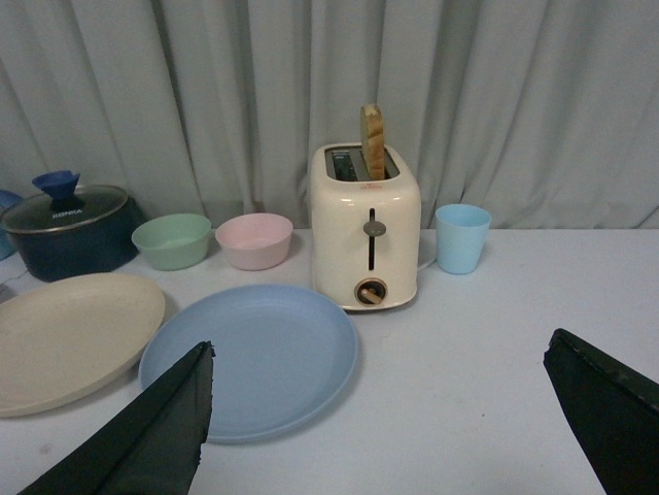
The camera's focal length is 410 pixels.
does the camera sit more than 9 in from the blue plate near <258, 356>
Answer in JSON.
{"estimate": true}

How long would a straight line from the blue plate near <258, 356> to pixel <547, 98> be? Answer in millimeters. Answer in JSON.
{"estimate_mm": 522}

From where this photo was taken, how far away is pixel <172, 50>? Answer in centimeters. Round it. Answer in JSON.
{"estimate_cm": 56}

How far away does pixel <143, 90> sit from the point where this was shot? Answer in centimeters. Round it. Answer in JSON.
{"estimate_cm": 57}

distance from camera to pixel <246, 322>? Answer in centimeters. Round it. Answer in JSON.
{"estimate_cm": 50}

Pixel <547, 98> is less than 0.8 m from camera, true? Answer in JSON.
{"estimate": true}

